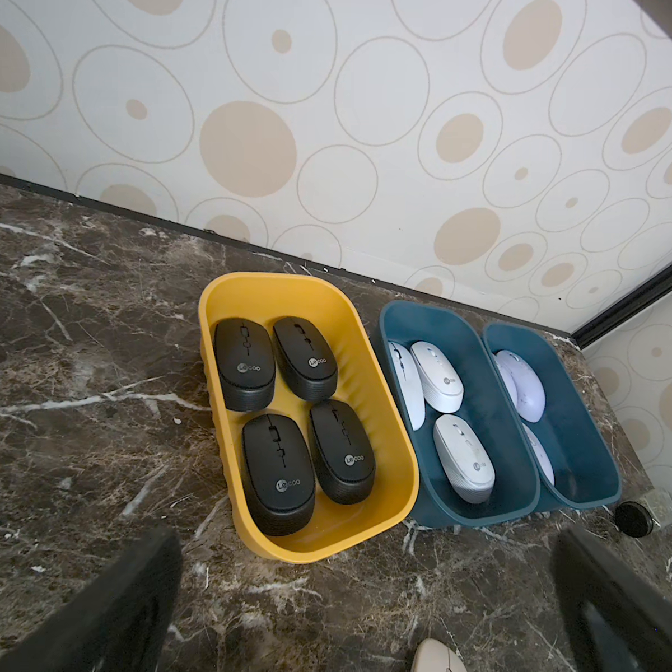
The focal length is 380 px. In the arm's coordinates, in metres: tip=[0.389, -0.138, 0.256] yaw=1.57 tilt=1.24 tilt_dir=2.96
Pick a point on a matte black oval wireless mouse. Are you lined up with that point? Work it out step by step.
Matte black oval wireless mouse: at (277, 484)
Going straight down, the gripper lands at: (193, 639)
Error right in the picture ≈ 0.032 m
Error up in the picture ≈ 0.093 m
Picture right, in the arm's axes = (cos(yaw), sin(yaw)) = (cos(1.57), sin(1.57)) = (0.001, 1.000)
Picture up, in the arm's axes = (-sin(yaw), cos(yaw)) = (-1.000, 0.001)
Move = error right × picture right + error up × picture up = 0.032 × (0.001, 1.000) + 0.093 × (-1.000, 0.001) = (-0.093, 0.032) m
Goal = tip + move = (0.389, -0.138) + (-0.093, 0.032) = (0.296, -0.106) m
Length of the move = √((-0.093)² + 0.032²) = 0.098 m
Lined up (within 0.02 m)? 0.098 ≥ 0.02, so no
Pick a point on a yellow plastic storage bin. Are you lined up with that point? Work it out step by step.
Yellow plastic storage bin: at (262, 297)
Going straight down, the gripper lands at: (193, 639)
Error right in the picture ≈ -0.014 m, after correcting for the viewing angle (in raw pixels, the point is right of the landing spot)
Error up in the picture ≈ 0.266 m
Picture right, in the arm's axes = (cos(yaw), sin(yaw)) = (cos(1.57), sin(1.57)) = (0.001, 1.000)
Picture up, in the arm's axes = (-sin(yaw), cos(yaw)) = (-1.000, 0.001)
Move = error right × picture right + error up × picture up = -0.014 × (0.001, 1.000) + 0.266 × (-1.000, 0.001) = (-0.266, -0.014) m
Goal = tip + move = (0.389, -0.138) + (-0.266, -0.014) = (0.123, -0.152) m
Length of the move = √((-0.266)² + (-0.014)²) = 0.266 m
Lined up (within 0.02 m)? 0.266 ≥ 0.02, so no
